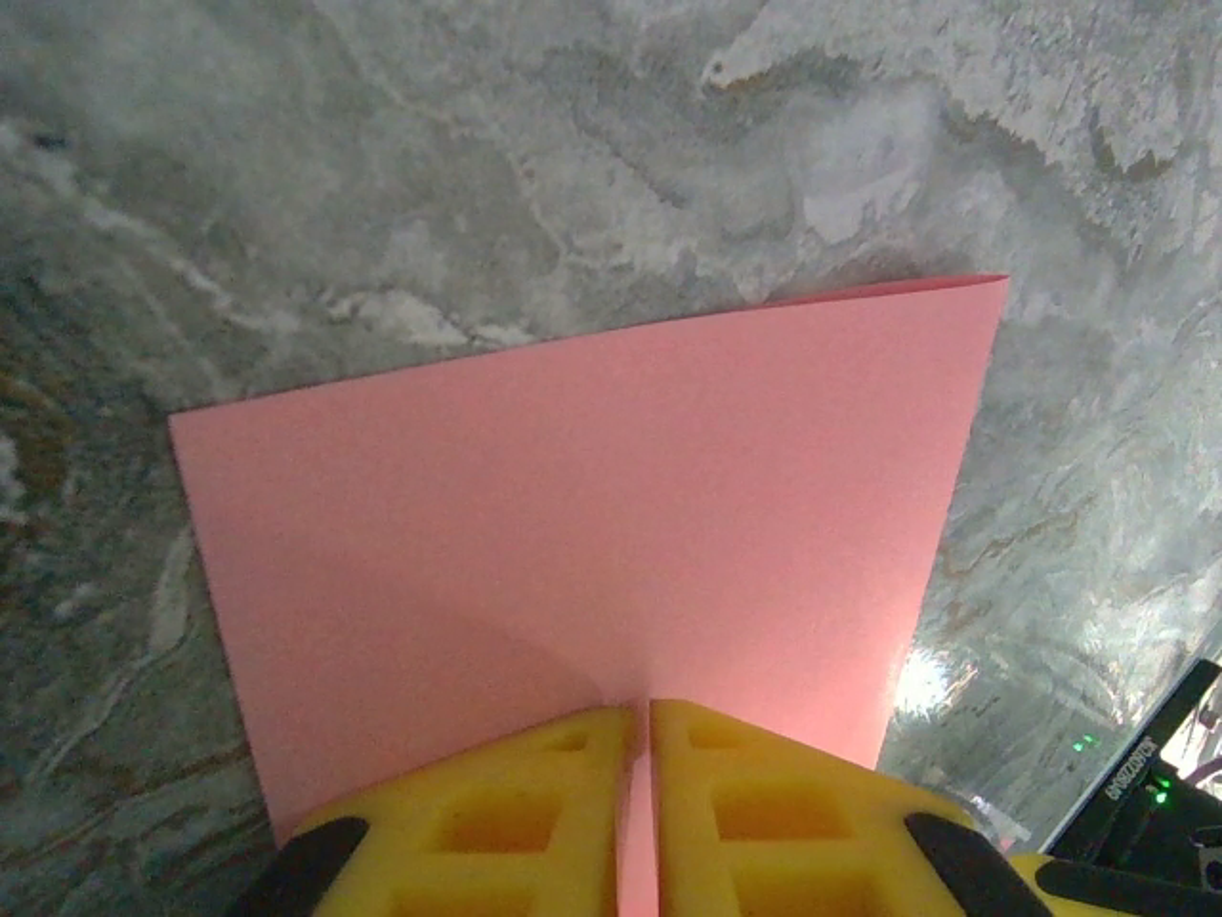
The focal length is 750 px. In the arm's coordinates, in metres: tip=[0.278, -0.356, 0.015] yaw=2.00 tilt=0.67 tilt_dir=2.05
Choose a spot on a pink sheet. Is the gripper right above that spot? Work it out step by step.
Pink sheet: at (461, 553)
Going straight down, the gripper lands at: (628, 739)
Gap right in the picture ≈ -0.019 m
Gap up in the picture ≈ 0.035 m
Picture right, in the arm's axes = (cos(yaw), sin(yaw)) = (cos(2.00), sin(2.00)) = (-0.416, 0.909)
Picture up, in the arm's axes = (-sin(yaw), cos(yaw)) = (-0.909, -0.416)
Move = gap right × picture right + gap up × picture up = -0.019 × (-0.416, 0.909) + 0.035 × (-0.909, -0.416) = (-0.024, -0.032) m
Target = tip + move = (0.278, -0.356) + (-0.024, -0.032) = (0.254, -0.388) m
Length of the move = √((-0.024)² + (-0.032)²) = 0.040 m
Lined up (within 0.02 m)? 0.040 ≥ 0.02, so no
